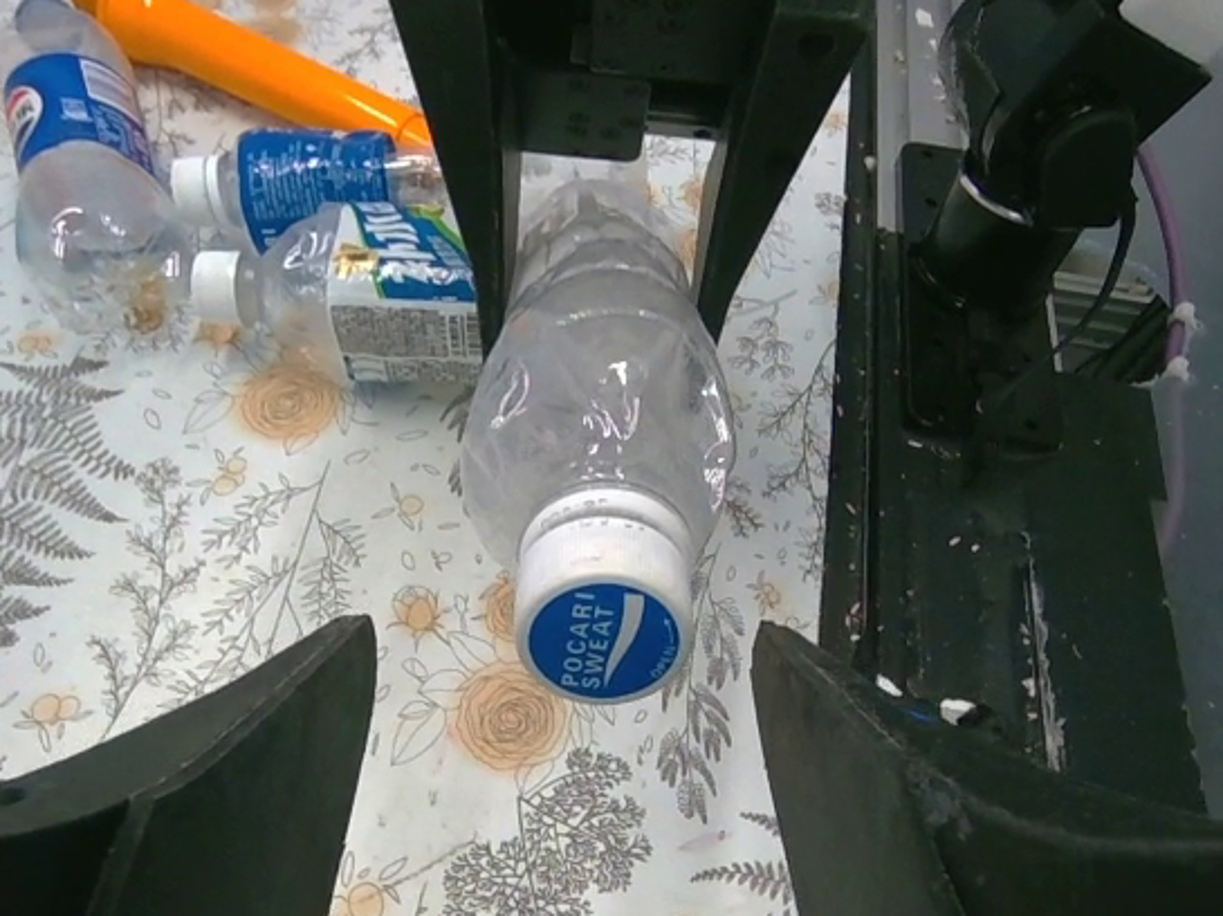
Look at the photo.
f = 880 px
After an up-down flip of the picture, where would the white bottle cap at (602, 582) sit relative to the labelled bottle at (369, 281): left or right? right
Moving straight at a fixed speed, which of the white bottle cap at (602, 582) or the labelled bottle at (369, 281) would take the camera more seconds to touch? the labelled bottle
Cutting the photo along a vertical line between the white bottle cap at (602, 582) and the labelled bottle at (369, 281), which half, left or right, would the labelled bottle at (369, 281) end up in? left
